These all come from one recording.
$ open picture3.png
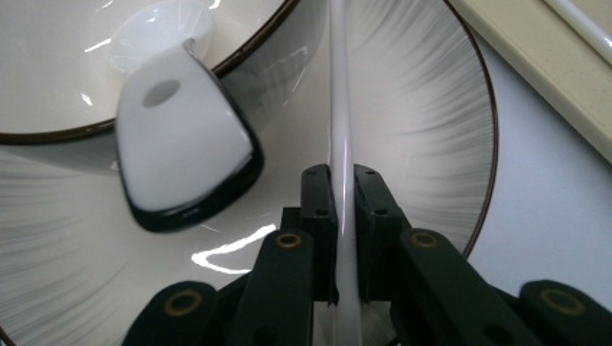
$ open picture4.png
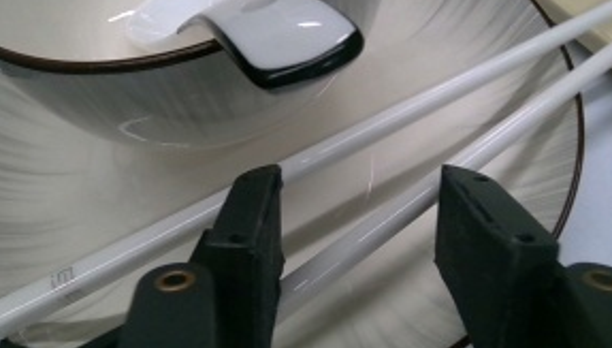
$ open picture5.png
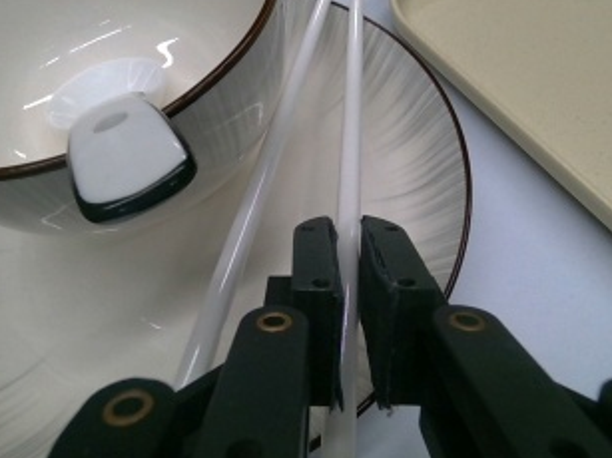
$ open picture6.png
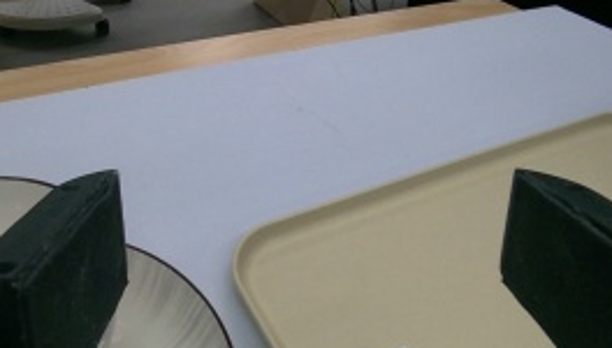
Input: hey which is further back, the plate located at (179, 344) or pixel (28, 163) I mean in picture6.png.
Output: pixel (28, 163)
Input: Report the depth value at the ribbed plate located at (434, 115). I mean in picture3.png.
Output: 11.5 cm
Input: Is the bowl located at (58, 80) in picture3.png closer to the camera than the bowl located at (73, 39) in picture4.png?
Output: yes
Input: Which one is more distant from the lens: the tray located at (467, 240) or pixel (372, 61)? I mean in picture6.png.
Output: pixel (372, 61)
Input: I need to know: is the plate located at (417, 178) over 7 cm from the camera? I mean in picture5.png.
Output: yes
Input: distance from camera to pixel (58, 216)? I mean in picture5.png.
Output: 9.7 cm
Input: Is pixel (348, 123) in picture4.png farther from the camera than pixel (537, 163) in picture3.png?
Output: yes
